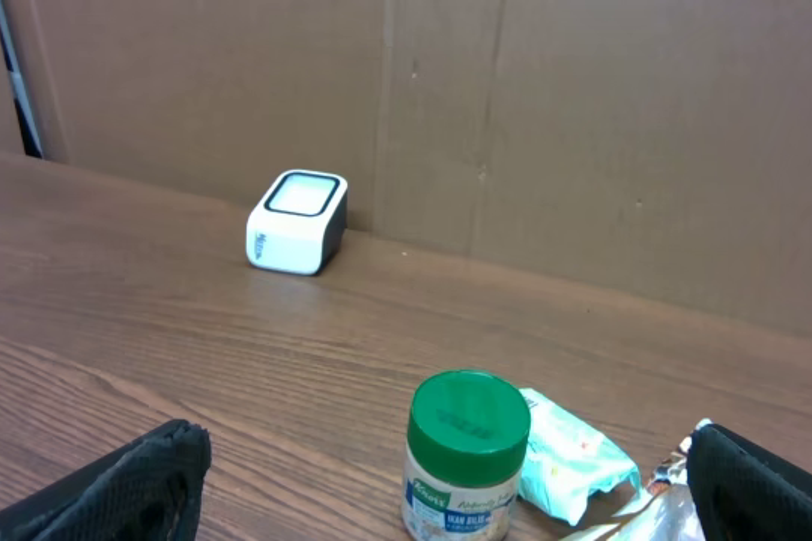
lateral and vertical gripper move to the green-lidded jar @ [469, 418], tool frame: right by 0.01 meters, then down by 0.10 meters
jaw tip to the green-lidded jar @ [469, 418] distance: 0.16 meters
